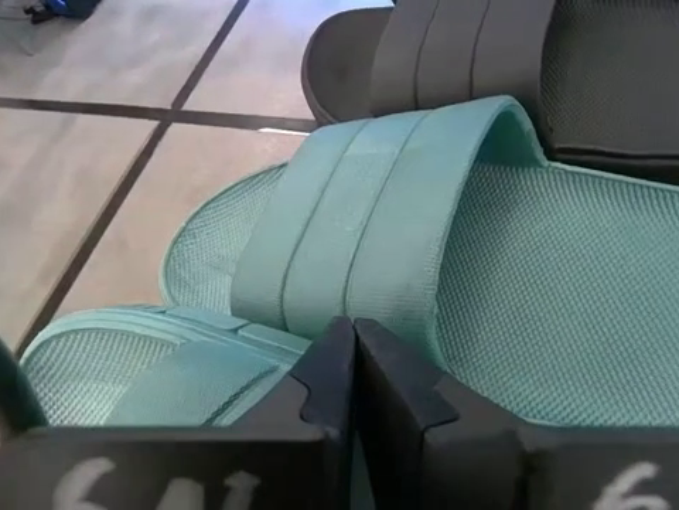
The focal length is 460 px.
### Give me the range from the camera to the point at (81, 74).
Depth: 5.5 feet.

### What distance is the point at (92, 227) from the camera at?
About 4.4 feet.

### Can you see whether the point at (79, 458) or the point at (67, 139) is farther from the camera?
The point at (67, 139) is further.

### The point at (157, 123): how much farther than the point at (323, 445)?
It's 4.6 feet deeper.

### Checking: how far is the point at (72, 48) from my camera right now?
Estimated at 5.8 feet.

